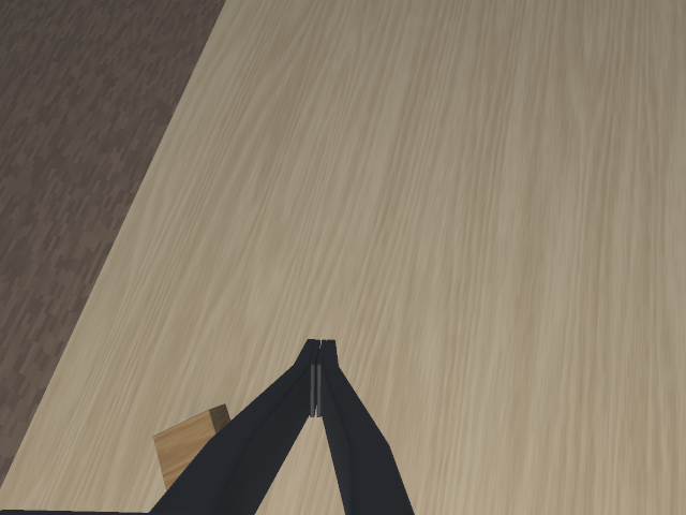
What's the range from the camera to the block located at (187, 441)? Give it in mm. Roughly is fine. Don't use digits.
=> two hundred thirty-six millimetres
What's the 3D distance the spot at pixel (54, 402) to the spot at pixel (630, 307)? Give it in mm. Roughly is fine. Don't use digits.
=> four hundred ninety millimetres
Any idea how far the block located at (187, 441) is from the spot at pixel (248, 350)? Give it in mm. Roughly is fine. Don't use digits.
=> seventy-six millimetres
